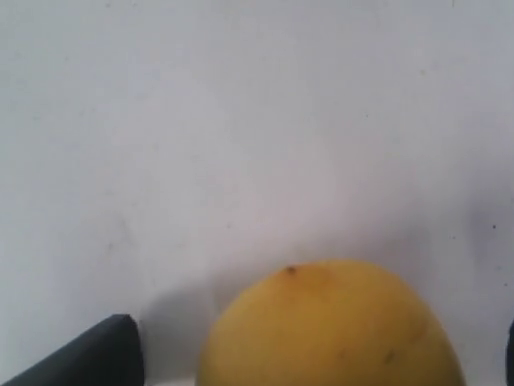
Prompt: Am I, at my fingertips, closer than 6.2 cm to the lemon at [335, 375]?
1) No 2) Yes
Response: 2

